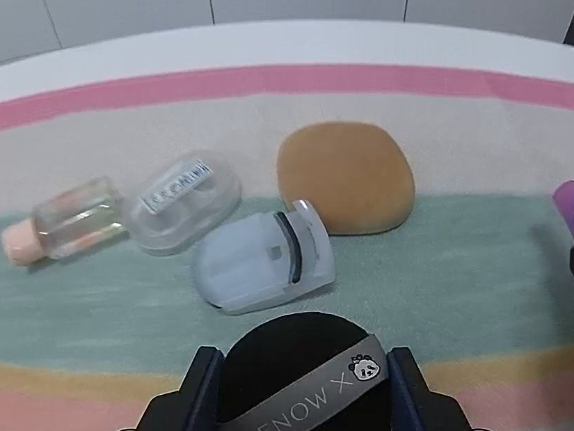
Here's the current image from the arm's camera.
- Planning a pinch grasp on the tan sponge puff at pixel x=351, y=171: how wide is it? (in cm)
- Maybe 6 cm.
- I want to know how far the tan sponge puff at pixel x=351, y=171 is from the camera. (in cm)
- 19 cm from the camera.
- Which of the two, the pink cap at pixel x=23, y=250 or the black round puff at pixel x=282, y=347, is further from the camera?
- That's the pink cap.
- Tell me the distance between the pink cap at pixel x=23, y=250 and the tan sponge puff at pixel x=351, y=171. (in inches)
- 6 in
